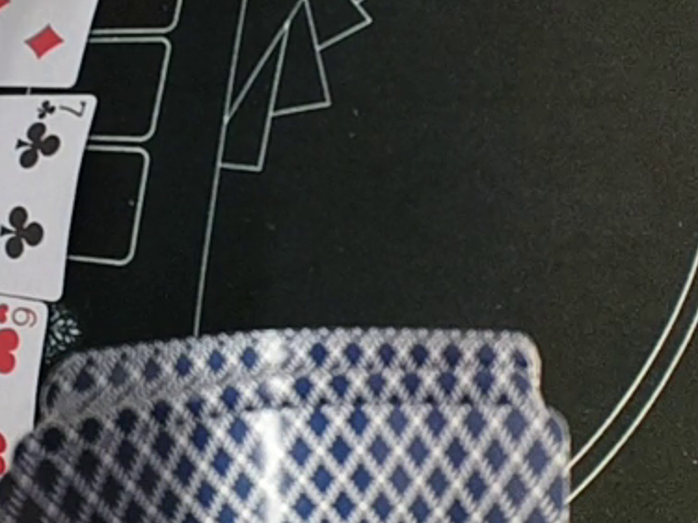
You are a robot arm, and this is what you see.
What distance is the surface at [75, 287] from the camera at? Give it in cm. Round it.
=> About 16 cm from the camera.
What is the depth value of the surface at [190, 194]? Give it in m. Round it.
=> The depth is 0.16 m.
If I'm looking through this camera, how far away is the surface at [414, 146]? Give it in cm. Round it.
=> Roughly 16 cm.
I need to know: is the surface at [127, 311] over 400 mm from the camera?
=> No.
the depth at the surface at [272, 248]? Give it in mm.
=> Somewhere near 160 mm.
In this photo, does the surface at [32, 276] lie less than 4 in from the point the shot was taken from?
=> No.
